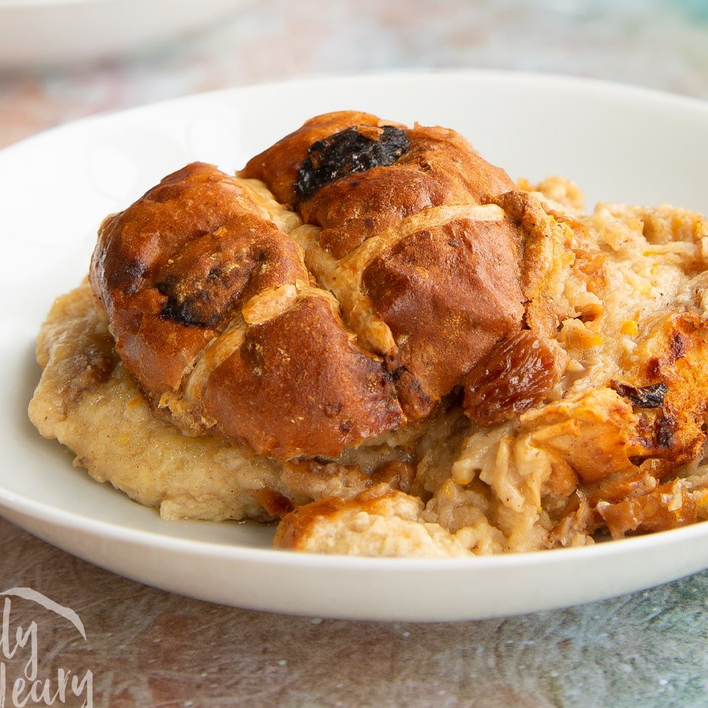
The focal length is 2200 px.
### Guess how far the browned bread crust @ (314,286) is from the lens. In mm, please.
Approximately 466 mm.

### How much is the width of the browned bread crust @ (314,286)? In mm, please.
I'd estimate 88 mm.

